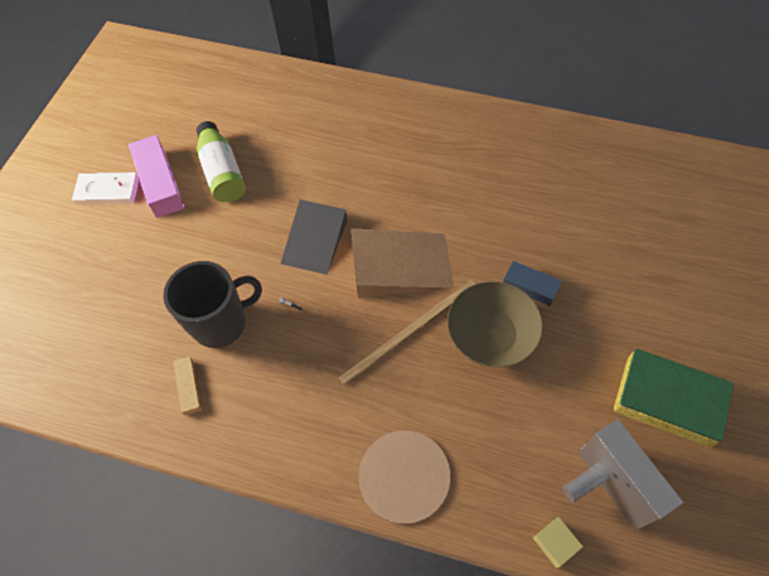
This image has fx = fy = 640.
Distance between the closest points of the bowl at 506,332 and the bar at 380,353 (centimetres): 1.9 centimetres
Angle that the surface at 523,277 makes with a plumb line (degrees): 89°
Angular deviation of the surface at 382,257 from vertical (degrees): 74°
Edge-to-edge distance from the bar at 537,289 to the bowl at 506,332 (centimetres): 1.7 centimetres
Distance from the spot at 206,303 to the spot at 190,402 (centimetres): 13.2 centimetres
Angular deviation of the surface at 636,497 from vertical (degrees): 1°
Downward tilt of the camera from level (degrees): 61°
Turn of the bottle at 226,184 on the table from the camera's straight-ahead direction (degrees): 18°
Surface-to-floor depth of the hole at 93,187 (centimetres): 0.3 centimetres
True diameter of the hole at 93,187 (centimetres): 2.2 centimetres
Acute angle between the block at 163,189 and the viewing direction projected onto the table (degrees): 20°
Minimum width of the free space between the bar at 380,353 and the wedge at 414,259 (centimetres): 0.7 centimetres
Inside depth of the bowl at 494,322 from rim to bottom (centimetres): 2.8 centimetres
